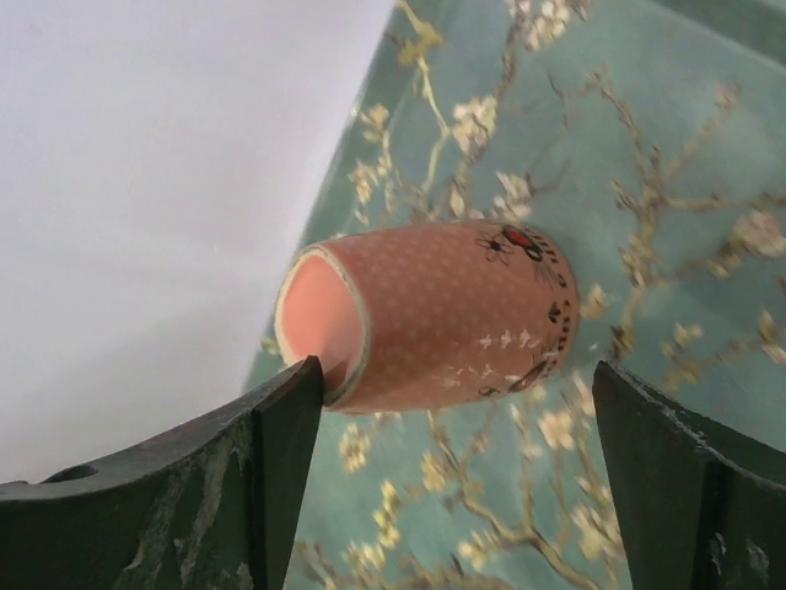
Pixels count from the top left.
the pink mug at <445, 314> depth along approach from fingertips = 14 millimetres
